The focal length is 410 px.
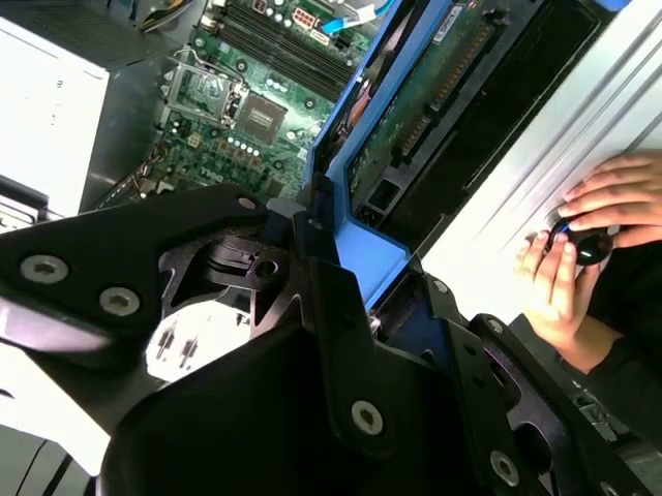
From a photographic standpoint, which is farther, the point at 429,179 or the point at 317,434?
the point at 429,179

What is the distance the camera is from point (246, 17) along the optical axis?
369 mm

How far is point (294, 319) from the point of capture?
9.3cm

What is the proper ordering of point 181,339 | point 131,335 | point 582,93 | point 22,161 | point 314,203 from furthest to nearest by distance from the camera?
point 181,339
point 582,93
point 22,161
point 314,203
point 131,335

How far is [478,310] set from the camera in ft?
1.876

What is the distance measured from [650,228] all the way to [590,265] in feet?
0.228

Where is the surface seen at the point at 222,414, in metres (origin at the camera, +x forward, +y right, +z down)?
(0.063, -0.016, 0.026)

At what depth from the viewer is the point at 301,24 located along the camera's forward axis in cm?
36.6

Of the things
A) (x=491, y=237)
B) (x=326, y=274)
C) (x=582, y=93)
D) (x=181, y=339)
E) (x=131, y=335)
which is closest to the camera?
(x=131, y=335)

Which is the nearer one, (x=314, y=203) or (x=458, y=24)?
(x=458, y=24)

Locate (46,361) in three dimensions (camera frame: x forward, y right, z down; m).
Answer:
(0.064, -0.045, 0.018)

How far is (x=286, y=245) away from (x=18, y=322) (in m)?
0.066

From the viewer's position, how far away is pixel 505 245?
51.7 cm

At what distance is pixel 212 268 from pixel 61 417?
0.047 metres

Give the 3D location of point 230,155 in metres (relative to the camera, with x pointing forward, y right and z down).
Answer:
(0.444, -0.108, -0.098)

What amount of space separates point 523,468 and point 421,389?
0.023 m

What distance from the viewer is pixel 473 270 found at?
1.765 ft

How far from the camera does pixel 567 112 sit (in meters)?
0.430

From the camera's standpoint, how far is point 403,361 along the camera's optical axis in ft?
0.297

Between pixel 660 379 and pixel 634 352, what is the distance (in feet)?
0.174

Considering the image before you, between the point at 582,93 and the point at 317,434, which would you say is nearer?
the point at 317,434

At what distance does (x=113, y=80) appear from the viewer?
0.918 ft

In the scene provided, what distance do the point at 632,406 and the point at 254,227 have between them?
0.735 m
